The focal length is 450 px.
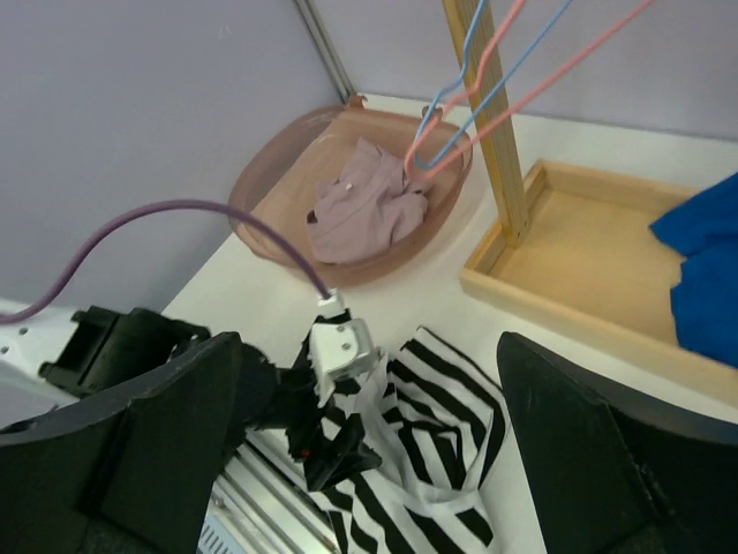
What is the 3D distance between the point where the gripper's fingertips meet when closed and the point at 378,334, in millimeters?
530

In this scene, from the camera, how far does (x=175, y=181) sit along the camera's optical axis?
862mm

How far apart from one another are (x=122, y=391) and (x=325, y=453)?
34.0cm

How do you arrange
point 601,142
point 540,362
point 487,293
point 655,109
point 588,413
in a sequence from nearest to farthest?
point 588,413 → point 540,362 → point 487,293 → point 655,109 → point 601,142

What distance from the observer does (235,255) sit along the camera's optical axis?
0.901 meters

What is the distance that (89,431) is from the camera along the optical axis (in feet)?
0.232

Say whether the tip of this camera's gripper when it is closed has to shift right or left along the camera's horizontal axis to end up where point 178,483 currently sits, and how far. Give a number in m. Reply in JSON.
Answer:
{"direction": "left", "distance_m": 0.042}

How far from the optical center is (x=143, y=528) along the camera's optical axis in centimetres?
8.6

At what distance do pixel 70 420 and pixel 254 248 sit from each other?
649 mm

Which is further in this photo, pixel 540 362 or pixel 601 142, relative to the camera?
pixel 601 142

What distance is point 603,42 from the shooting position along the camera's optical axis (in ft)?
2.096

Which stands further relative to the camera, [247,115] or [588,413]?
[247,115]

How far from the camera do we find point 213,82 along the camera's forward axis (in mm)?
849

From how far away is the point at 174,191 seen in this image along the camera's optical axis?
867 millimetres

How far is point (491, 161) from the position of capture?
529 mm

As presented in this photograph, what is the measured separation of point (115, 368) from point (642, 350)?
1.693ft

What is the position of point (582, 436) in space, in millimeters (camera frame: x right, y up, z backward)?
(42, -31, -90)

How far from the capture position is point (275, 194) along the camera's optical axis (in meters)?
0.881

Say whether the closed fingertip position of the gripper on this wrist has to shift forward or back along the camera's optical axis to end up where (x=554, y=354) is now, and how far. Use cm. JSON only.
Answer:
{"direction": "back", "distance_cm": 3.1}

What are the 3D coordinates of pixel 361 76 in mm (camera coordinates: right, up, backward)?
(-28, 469, -1029)

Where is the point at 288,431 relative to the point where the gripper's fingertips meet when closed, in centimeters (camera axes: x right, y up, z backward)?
(-7.9, -12.2, -27.7)

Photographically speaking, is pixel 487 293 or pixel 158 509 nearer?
pixel 158 509

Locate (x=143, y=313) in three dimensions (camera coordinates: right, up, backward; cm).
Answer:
(-19.3, -2.6, -37.7)

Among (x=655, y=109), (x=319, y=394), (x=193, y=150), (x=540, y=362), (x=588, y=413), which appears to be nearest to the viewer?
(x=588, y=413)

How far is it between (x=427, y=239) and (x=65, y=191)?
23.34 inches

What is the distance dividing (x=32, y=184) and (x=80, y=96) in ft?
0.510

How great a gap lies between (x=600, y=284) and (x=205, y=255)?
762 mm
